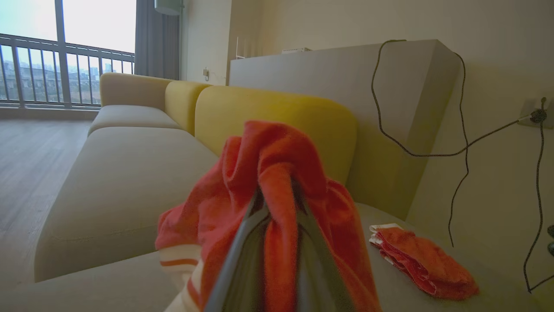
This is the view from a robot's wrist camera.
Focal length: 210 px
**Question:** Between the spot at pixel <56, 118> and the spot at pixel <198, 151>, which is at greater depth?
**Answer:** The spot at pixel <56, 118>

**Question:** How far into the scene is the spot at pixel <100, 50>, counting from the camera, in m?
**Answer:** 2.82 m

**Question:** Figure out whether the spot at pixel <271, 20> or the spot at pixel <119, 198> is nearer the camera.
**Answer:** The spot at pixel <119, 198>

